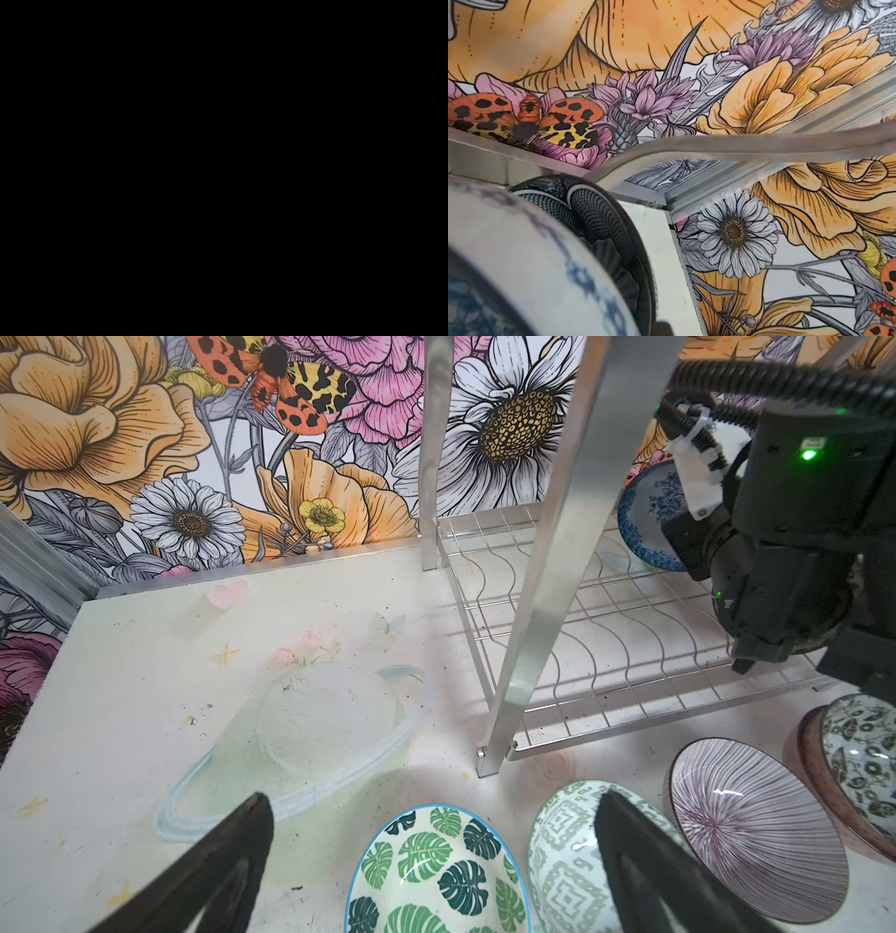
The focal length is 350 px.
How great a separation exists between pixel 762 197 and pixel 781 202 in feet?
0.090

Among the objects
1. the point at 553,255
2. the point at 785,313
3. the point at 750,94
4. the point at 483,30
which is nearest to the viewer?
the point at 553,255

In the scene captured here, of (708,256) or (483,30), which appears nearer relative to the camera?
(483,30)

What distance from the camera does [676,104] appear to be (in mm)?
362

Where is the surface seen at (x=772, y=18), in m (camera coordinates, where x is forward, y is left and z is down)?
(0.298, -0.084, -0.120)

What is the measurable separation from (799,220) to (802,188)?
1.66 inches

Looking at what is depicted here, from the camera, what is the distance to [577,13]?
0.221 metres

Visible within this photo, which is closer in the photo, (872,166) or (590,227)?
(590,227)

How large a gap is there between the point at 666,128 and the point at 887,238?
0.981ft

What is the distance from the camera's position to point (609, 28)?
0.241 m

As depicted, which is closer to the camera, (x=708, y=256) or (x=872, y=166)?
(x=872, y=166)

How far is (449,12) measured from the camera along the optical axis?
187 mm

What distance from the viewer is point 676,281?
444 mm

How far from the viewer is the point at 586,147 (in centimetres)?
37.4

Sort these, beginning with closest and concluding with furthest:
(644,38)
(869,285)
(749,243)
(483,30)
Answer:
(483,30) → (644,38) → (869,285) → (749,243)

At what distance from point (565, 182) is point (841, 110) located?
0.417m

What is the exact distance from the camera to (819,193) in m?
0.500

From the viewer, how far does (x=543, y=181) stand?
17.2 cm

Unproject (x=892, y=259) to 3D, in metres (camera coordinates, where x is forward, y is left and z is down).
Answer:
(0.449, -0.260, 0.100)

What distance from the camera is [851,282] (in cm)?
46.4

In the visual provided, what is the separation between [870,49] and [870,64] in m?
0.036

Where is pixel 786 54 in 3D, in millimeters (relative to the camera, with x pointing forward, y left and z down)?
(351, -112, -107)

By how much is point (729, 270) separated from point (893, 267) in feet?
0.666
